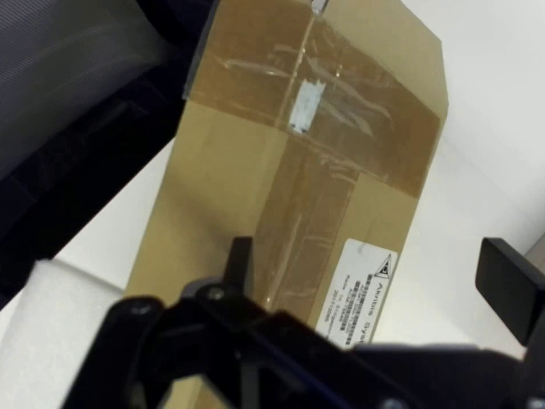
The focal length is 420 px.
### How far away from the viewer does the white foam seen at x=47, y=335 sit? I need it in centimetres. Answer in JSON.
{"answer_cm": 31.8}

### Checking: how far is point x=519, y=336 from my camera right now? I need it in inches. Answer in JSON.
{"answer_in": 5.1}

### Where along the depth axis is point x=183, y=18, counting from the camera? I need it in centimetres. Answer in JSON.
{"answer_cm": 45.1}

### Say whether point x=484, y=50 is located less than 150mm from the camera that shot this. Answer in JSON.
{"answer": false}

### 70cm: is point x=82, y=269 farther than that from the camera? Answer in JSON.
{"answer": false}

